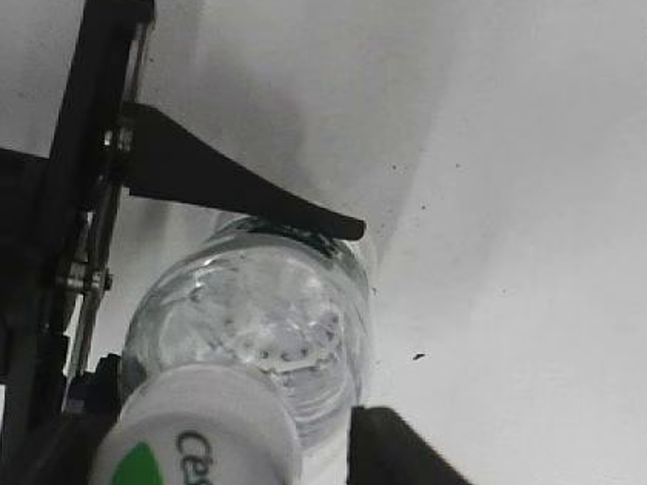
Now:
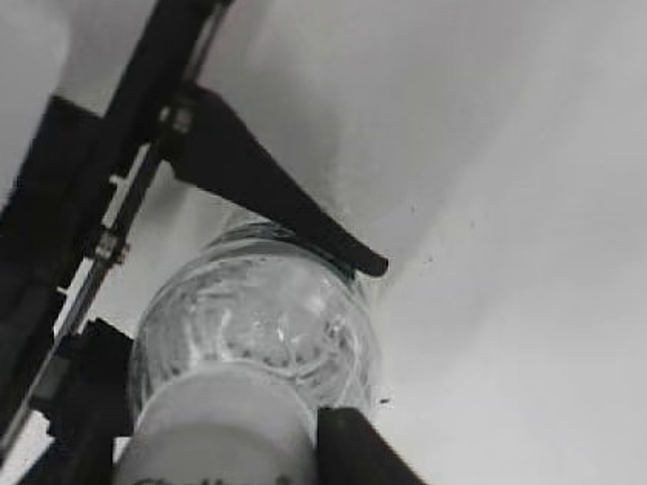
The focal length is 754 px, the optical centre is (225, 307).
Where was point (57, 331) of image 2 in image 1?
[67, 374]
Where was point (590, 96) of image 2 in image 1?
[538, 10]
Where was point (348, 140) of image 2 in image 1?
[311, 119]
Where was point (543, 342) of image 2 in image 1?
[559, 268]
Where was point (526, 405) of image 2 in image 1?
[560, 335]
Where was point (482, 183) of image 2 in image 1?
[454, 126]
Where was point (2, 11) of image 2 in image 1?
out of view
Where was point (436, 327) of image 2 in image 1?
[447, 279]
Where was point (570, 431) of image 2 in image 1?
[613, 351]
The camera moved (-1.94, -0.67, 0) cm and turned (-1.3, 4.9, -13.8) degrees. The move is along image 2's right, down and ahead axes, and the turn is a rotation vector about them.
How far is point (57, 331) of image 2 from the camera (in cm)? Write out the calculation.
Match in image 1: (67, 374)
Lens distortion: small
Without the rotation = (67, 374) rotated by (1.3, -4.9, 13.8) degrees = (-11, 310)
Shift in x = -11 − 57 = -68 px
Pixels from centre = -11 − 225 = -236 px
Depth = (focal length × move right − pixels from centre × move ahead) ÷ shift = (754 × (-1.94) − (-236) × 0) ÷ (-68) = (-1462.76 − 0) ÷ (-68) = -1462.76 ÷ (-68) = 21.5 cm
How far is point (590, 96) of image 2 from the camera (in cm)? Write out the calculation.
Match in image 1: (538, 10)
Lens distortion: small
Without the rotation = (538, 10) rotated by (1.3, -4.9, 13.8) degrees = (529, 75)
Shift in x = 529 − 590 = -61 px
Pixels from centre = 529 − 225 = 304 px
Depth = (focal length × move right − pixels from centre × move ahead) ÷ shift = (754 × (-1.94) − 304 × 0) ÷ (-61) = (-1462.76 − 0) ÷ (-61) = -1462.76 ÷ (-61) = 24.0 cm
